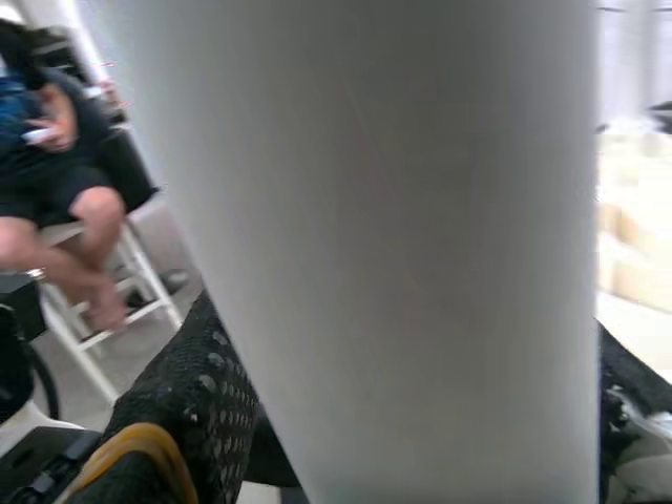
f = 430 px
<question>what's the real distance the spot at (121, 419) to the leg at (398, 242)
A rough figure will do. Reply in plain English.</question>
<answer>Estimated: 5 cm.</answer>
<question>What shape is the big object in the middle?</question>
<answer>It looks like a smooth cylinder or tapered tube.</answer>
<question>Say the depth of the leg at (398, 242). A rough figure will do. Reply in plain English.</question>
<answer>Around 5 cm.</answer>
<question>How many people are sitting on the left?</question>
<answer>There is one person sitting on the left.</answer>
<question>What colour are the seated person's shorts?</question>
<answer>Black</answer>
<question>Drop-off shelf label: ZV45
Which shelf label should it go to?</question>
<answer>Shelf label ZV45</answer>
